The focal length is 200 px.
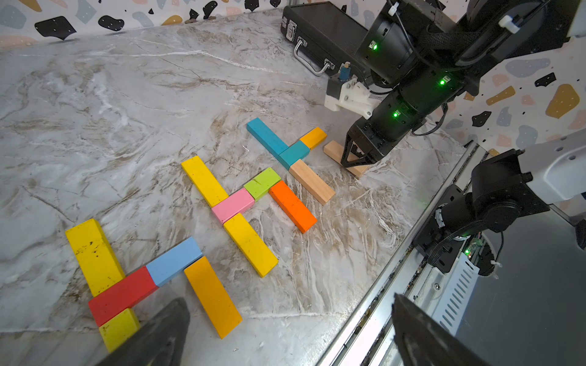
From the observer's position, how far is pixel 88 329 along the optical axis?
0.224 metres

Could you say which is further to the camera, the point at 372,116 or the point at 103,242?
the point at 372,116

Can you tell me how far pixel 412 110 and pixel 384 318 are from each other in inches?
10.89

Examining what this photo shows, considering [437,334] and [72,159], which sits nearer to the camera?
[437,334]

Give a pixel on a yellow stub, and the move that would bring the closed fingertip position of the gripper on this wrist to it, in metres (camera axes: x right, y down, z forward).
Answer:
(118, 329), offset (-0.183, 0.089, 0.124)

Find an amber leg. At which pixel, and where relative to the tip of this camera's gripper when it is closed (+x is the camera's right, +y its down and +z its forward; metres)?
[212,296], offset (-0.094, 0.071, 0.156)

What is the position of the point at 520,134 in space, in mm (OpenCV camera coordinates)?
(567, -129, 504)

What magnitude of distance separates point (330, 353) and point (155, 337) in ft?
0.859

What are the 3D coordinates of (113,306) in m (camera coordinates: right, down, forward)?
(-0.194, 0.119, 0.226)

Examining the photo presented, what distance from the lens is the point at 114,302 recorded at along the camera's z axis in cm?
22.7

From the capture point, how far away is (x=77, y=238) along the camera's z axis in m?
0.248

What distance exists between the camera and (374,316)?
0.986 ft

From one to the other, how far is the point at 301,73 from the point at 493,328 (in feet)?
2.024

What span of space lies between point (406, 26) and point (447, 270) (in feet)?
1.159

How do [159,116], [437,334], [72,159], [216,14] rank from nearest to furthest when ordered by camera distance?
[437,334], [72,159], [159,116], [216,14]

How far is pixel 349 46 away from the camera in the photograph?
0.528 meters

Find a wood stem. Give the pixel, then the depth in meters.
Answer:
(312, 182), 0.368 meters

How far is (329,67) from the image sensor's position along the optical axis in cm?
54.0

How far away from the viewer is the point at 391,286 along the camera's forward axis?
0.327 metres

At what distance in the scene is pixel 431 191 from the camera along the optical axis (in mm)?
446
